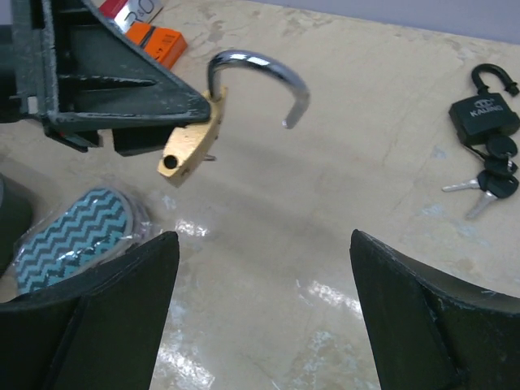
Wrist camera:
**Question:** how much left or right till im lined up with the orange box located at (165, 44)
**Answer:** 15.4 centimetres left

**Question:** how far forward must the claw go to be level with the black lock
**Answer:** 20.2 centimetres

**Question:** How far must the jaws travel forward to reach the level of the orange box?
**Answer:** 41.1 centimetres

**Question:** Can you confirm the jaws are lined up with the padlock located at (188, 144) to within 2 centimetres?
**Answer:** no

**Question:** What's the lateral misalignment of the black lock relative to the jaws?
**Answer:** 23.1 centimetres right

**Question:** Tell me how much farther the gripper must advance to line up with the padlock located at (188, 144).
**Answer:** 6.2 centimetres

